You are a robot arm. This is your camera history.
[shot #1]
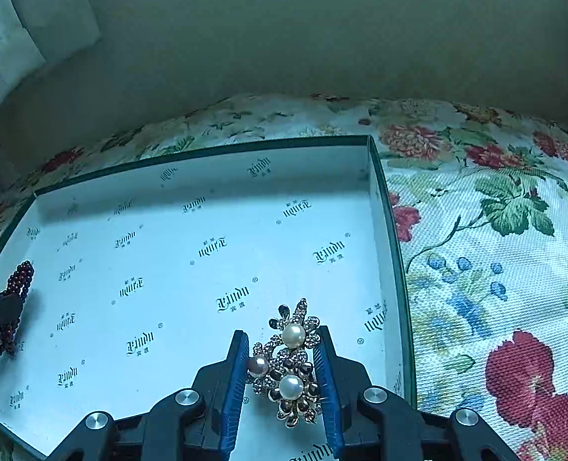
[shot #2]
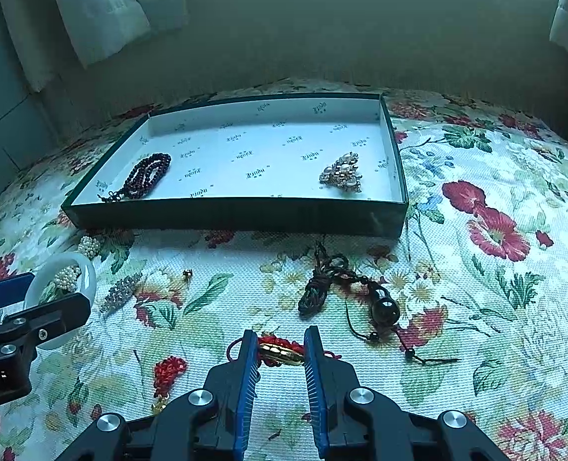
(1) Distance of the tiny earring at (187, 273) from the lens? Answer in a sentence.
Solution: It's 21.8 centimeters away.
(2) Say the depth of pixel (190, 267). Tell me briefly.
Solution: Approximately 22.8 centimeters.
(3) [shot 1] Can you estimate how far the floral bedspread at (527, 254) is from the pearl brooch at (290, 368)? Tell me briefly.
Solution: Around 16.4 centimeters, point to point.
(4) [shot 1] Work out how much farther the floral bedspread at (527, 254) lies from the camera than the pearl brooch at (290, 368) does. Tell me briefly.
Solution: Around 4.0 centimeters, I think.
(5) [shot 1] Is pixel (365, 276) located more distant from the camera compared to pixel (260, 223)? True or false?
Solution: False
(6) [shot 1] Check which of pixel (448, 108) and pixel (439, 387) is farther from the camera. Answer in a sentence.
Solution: I'd go with pixel (448, 108).
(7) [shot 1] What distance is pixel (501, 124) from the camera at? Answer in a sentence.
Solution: I'd estimate 29.4 centimeters.
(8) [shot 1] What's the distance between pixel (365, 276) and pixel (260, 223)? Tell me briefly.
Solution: Best guess: 7.6 centimeters.
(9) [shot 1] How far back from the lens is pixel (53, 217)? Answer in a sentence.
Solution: It's roughly 25.6 centimeters from the lens.
